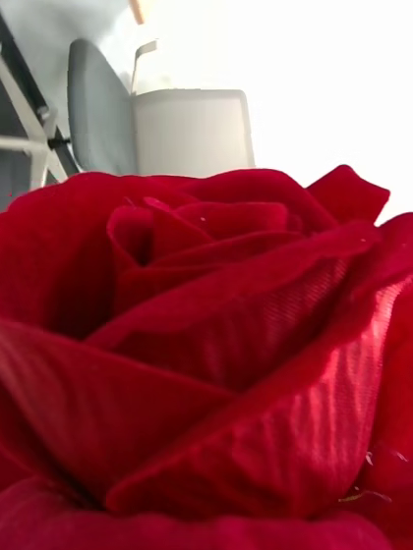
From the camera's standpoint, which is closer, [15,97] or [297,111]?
[15,97]

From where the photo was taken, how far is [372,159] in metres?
1.75

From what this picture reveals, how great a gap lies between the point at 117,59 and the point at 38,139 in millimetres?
482

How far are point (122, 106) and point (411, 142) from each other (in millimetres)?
1255

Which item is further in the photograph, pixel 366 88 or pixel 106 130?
pixel 366 88

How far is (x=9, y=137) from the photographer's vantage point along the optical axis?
4.542 ft

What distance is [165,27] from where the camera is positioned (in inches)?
58.66

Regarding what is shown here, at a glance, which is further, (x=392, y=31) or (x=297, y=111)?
(x=297, y=111)

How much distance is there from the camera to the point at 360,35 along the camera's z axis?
141.8 centimetres

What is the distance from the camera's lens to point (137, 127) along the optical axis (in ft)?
5.23

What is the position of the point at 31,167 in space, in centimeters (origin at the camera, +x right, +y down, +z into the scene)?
(-67.8, -42.0, 148.9)

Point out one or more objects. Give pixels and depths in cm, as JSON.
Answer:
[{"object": "grey chair", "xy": [104, 111], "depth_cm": 131.7}]

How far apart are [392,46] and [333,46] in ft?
0.72

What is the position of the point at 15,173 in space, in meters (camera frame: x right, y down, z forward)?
(-0.744, -0.398, 1.491)

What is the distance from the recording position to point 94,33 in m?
1.54

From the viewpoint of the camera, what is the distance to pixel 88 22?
149.2 centimetres

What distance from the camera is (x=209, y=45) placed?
1524 millimetres

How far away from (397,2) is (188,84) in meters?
0.85
